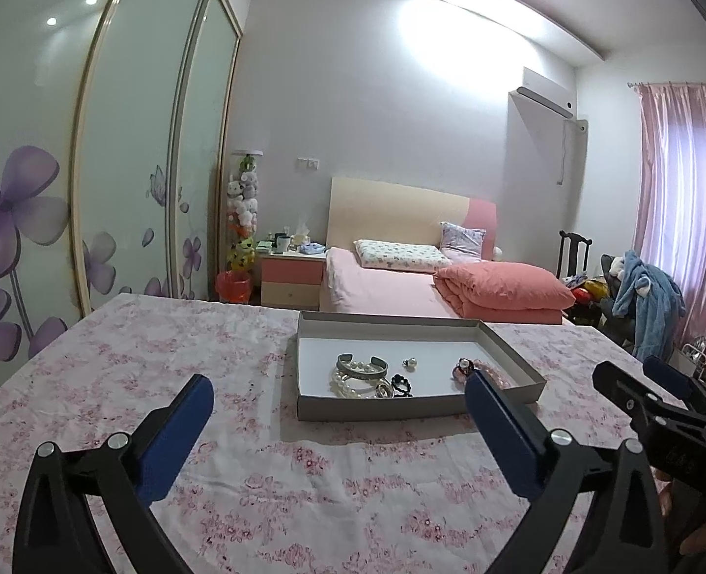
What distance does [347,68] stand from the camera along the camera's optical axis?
1.990 metres

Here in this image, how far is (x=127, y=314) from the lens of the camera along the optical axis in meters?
0.423

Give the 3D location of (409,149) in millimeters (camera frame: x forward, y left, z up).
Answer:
(2271, -466, 1123)

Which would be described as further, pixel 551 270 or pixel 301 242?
pixel 551 270

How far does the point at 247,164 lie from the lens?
6.490 feet

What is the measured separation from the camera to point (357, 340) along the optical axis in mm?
468

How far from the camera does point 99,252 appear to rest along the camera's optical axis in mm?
796

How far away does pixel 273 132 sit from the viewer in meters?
2.087

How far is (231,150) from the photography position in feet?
6.752

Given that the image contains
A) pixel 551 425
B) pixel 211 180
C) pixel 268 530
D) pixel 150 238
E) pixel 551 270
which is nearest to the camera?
pixel 268 530

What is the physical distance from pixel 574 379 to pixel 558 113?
319.0cm

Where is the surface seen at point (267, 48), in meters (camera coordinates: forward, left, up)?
(1.835, 0.670, 1.948)

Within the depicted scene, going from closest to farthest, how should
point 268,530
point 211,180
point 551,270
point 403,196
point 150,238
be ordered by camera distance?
1. point 268,530
2. point 150,238
3. point 211,180
4. point 403,196
5. point 551,270

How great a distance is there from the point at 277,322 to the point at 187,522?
0.366 meters

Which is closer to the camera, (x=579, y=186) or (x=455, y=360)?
(x=455, y=360)

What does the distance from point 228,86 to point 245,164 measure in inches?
28.14

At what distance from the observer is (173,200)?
4.398ft

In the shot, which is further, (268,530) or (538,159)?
(538,159)

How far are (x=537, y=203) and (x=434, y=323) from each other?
111.43 inches

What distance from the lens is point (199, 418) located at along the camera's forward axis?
0.291ft

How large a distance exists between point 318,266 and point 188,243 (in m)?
0.896

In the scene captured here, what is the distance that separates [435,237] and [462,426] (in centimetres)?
228.0

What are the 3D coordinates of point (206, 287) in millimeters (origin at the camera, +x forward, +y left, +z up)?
(2091, 1096, -5)
